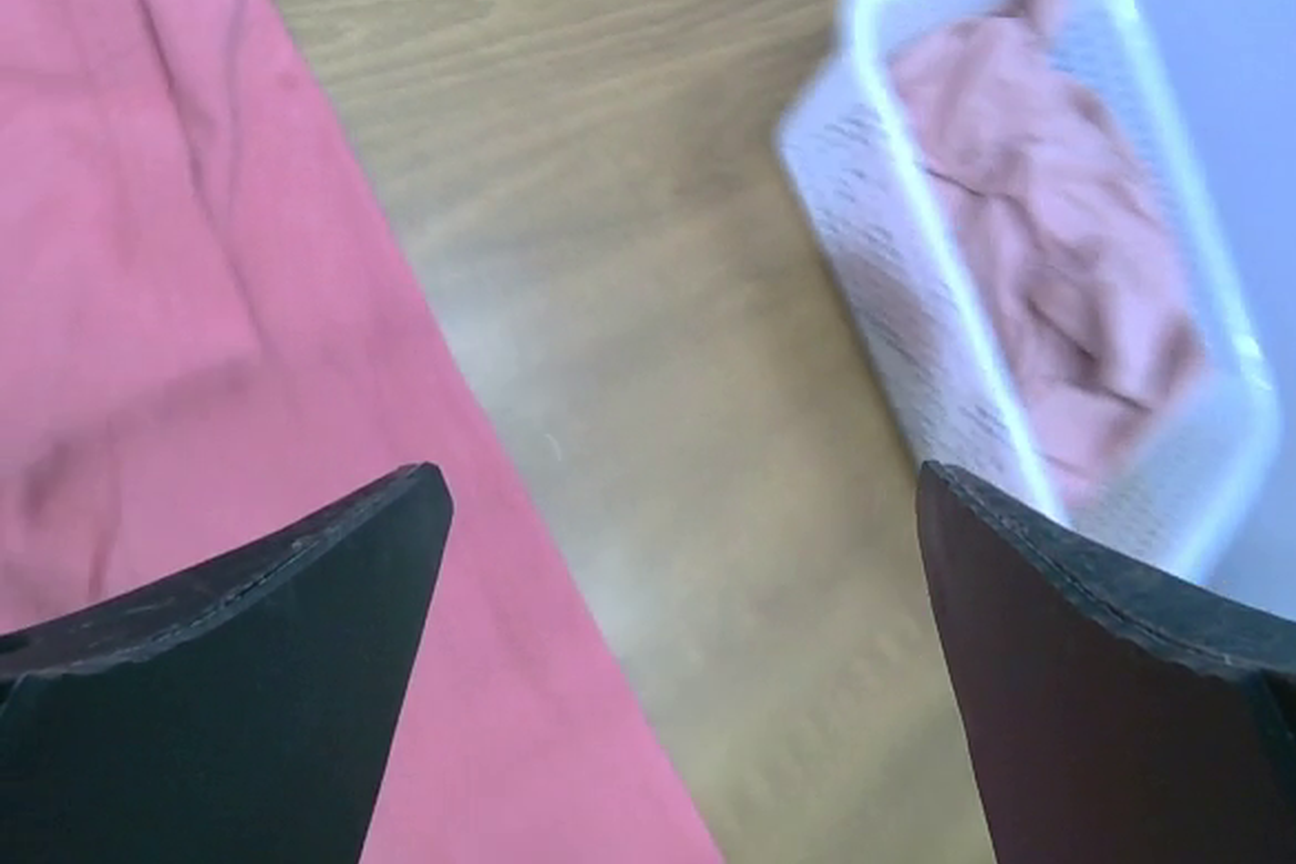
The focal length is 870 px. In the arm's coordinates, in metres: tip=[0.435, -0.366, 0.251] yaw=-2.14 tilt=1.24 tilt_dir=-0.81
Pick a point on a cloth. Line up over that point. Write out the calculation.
Cloth: at (1035, 173)
Going straight down, the gripper lands at: (355, 563)
Error right in the image ≈ 0.326 m
Error up in the image ≈ 0.227 m
Image right, in the arm's axes = (cos(yaw), sin(yaw)) = (cos(-2.14), sin(-2.14)) = (-0.539, -0.842)
Image up, in the arm's axes = (-sin(yaw), cos(yaw)) = (0.842, -0.539)
Move = error right × image right + error up × image up = 0.326 × (-0.539, -0.842) + 0.227 × (0.842, -0.539) = (0.015, -0.397) m
New position = tip + move = (0.435, -0.366) + (0.015, -0.397) = (0.450, -0.763) m
Length of the move = √(0.015² + (-0.397)²) = 0.397 m
Already lined up (within 0.02 m)? 0.397 ≥ 0.02, so no
